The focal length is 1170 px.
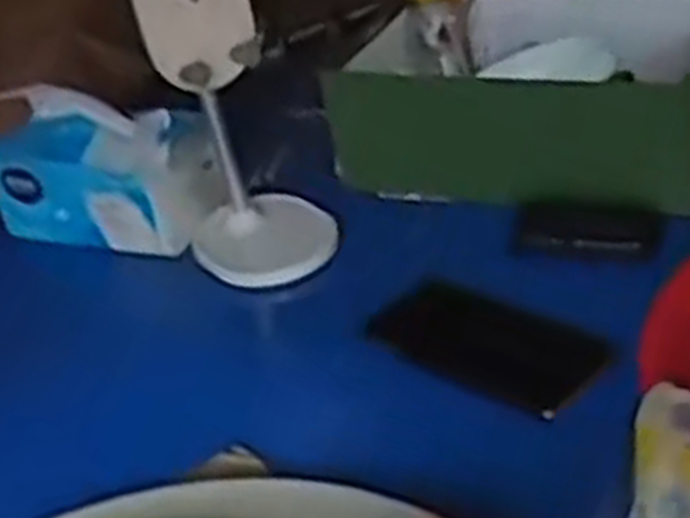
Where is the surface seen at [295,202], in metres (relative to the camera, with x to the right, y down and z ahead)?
(-0.037, -0.046, 0.949)

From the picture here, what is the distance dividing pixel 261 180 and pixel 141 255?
0.11m

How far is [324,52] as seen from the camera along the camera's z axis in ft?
5.18

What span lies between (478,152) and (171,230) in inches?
9.60

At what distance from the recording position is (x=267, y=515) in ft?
2.09

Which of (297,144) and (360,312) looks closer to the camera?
(360,312)

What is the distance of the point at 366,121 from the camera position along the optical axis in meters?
0.91

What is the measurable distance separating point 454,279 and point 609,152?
14.9cm

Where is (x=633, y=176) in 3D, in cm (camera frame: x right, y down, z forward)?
(21.6, -6.2, 85.4)

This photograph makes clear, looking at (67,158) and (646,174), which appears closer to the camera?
(646,174)

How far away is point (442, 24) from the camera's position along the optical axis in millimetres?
1026

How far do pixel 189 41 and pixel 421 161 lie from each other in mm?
203

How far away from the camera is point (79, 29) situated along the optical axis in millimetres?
1182

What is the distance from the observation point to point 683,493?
0.63m

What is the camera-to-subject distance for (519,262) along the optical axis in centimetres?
81.6

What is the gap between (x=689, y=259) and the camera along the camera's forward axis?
0.77 meters

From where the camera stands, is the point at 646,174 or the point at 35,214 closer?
the point at 646,174

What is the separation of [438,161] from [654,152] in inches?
6.80

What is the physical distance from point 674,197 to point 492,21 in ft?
0.92

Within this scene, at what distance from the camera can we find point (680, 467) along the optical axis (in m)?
0.62

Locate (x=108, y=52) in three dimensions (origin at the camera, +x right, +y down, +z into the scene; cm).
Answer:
(-22.8, -20.3, 118.1)
